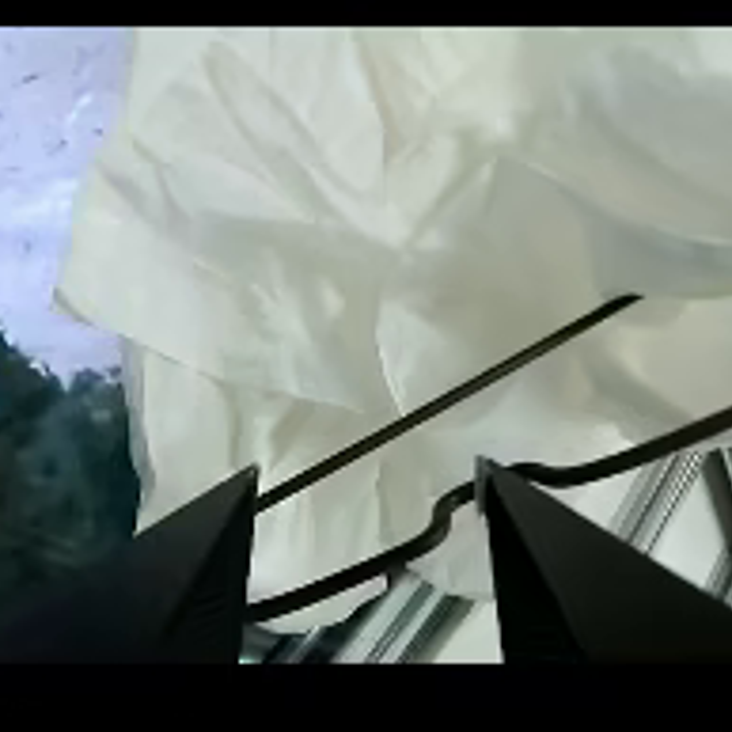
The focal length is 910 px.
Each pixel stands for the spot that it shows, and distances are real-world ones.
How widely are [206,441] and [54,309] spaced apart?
73mm

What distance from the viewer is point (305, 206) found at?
0.378 metres

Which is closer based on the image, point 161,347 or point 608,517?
point 161,347

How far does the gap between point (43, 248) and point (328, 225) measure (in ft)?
0.390

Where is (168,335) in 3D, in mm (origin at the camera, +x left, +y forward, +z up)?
(74, 340, 11)

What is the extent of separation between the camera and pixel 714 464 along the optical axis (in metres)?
0.671

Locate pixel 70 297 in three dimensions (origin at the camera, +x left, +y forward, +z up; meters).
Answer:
(0.105, 0.320, 0.024)

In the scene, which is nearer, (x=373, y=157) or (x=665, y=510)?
(x=373, y=157)

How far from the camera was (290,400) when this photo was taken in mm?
364

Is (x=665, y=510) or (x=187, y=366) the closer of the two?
(x=187, y=366)

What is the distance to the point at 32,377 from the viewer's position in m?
0.315

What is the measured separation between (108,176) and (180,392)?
3.27 inches

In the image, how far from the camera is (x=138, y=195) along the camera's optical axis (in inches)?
13.13

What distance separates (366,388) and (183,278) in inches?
3.47

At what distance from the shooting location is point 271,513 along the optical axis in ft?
1.111

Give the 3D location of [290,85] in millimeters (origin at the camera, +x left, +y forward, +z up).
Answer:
(32, 379, 117)

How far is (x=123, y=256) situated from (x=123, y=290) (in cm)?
1.2

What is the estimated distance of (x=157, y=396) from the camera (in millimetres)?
335

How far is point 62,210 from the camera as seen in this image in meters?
0.322

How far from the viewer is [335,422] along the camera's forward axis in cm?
37.1

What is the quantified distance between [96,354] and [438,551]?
0.560 ft
